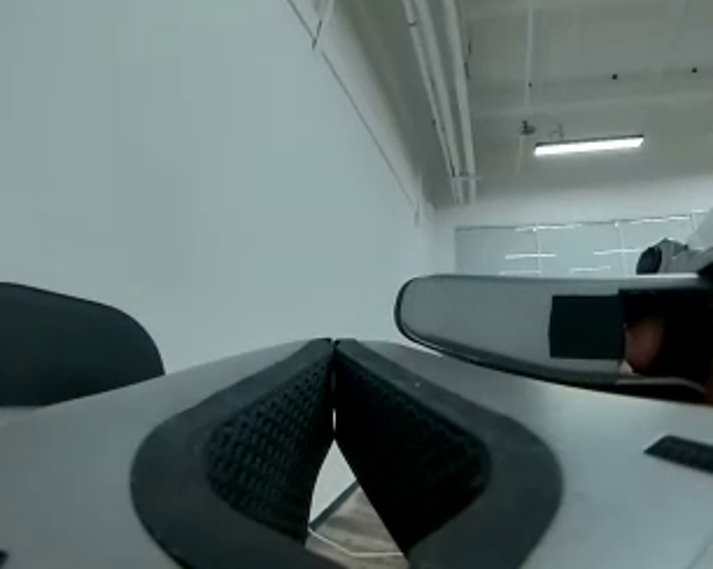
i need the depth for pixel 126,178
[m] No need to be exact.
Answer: About 0.60 m from the camera.
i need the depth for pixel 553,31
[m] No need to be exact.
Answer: Depth: 2.65 m.
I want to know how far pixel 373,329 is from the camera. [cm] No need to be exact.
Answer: Around 225 cm.
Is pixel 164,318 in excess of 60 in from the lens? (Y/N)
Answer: N
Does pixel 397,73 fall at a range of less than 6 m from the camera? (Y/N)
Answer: Y
